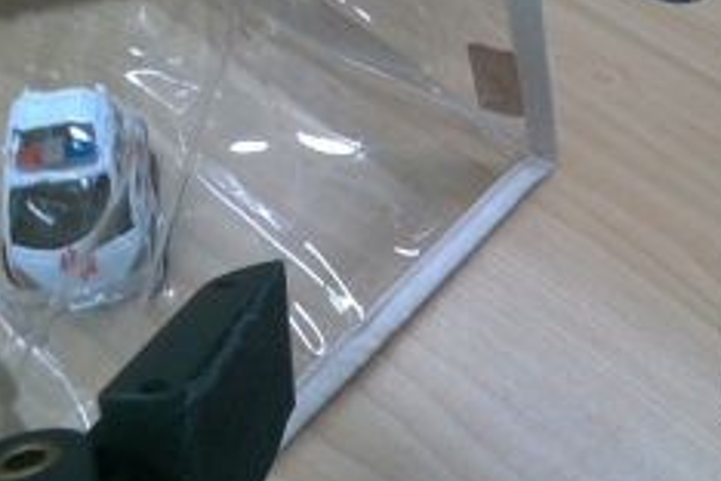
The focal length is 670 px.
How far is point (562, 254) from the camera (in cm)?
24.7
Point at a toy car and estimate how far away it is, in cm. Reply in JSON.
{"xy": [81, 205], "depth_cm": 18.7}
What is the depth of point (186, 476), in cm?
6.6
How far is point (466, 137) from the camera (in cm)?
26.9
